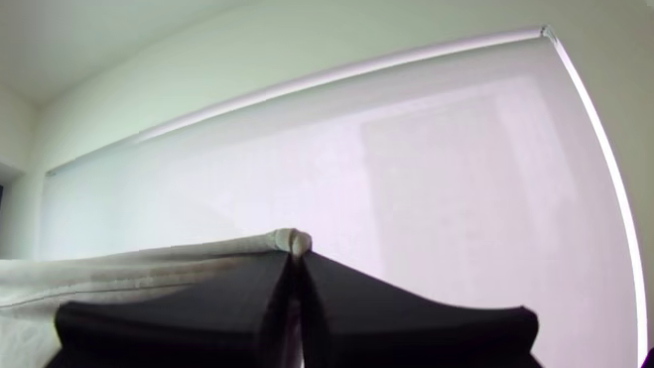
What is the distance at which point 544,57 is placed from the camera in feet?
2.143

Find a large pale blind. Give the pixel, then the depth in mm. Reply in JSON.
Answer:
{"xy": [437, 211], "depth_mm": 649}

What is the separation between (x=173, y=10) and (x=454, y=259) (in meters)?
0.985

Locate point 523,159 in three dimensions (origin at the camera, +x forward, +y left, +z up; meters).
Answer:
(0.627, -0.412, 0.047)

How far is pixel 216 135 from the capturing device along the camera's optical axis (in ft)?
2.605

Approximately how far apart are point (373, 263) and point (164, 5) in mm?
898

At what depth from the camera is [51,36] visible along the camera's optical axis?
0.815m

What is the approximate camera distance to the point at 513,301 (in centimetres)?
57.7

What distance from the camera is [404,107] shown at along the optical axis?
70.5 centimetres

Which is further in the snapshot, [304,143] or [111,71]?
[111,71]

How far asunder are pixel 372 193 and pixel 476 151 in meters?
0.235

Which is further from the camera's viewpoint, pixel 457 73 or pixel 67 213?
pixel 67 213

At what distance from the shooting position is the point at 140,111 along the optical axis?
0.881 meters

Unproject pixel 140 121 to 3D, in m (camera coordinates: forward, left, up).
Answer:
(0.873, 0.539, 0.179)

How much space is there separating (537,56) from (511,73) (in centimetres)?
9.8

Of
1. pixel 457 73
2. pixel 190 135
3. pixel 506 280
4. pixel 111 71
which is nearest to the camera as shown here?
pixel 506 280

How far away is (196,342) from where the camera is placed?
0.036 metres

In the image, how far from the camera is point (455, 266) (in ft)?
2.028
